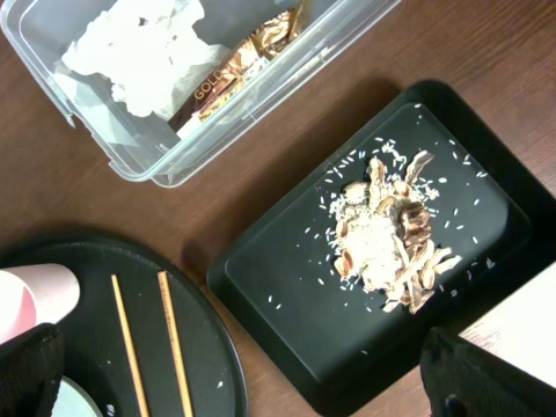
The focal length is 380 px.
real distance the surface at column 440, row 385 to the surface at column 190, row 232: 32cm.
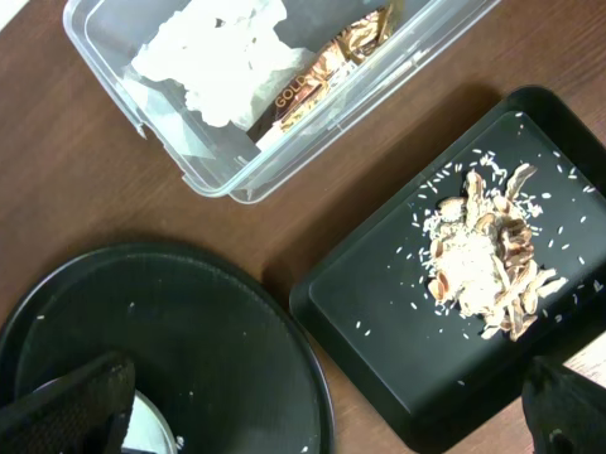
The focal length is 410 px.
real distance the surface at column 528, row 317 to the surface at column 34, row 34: 55cm.
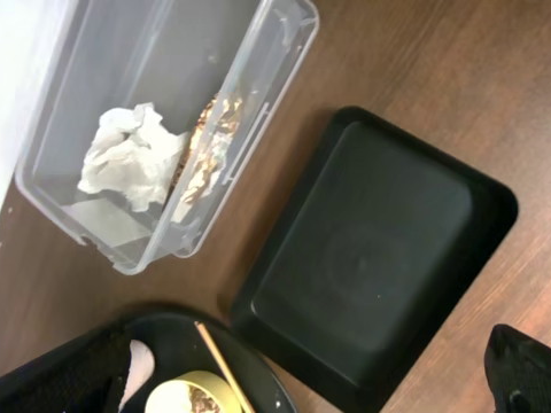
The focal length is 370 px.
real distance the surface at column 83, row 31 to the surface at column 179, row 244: 24cm.
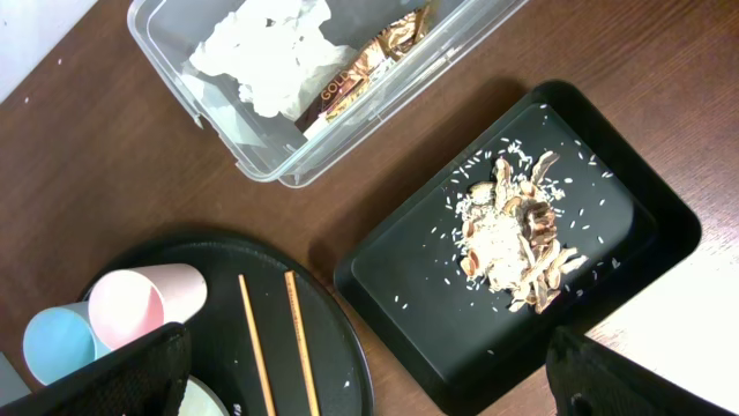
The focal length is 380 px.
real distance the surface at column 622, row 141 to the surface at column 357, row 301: 27cm.
